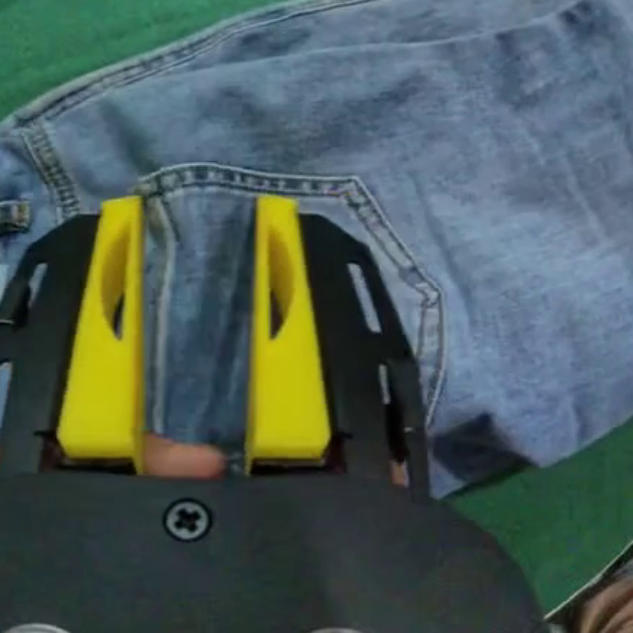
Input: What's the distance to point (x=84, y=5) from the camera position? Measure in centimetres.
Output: 21.7 cm
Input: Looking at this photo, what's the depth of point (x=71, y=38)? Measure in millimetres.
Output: 217 mm
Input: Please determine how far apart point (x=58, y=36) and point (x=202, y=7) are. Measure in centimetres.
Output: 11.8 cm
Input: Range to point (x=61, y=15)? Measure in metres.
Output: 0.213 m
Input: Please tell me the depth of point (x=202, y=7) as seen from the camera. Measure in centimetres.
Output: 23.7 cm
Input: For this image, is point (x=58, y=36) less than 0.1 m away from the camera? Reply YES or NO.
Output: NO
